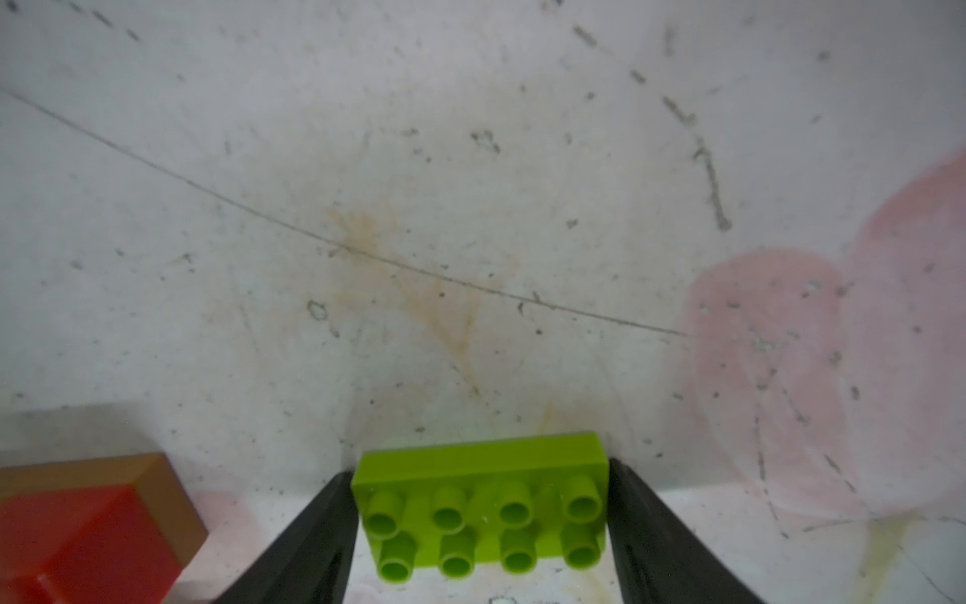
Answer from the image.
> What's the planar correction from the current tool axis to the lime-green oblong lego brick at (481, 518)? Use a full sentence.
In the plane at right angles to the fingers, the tool must move to align with the lime-green oblong lego brick at (481, 518) by 0.0 cm right and 0.1 cm down.
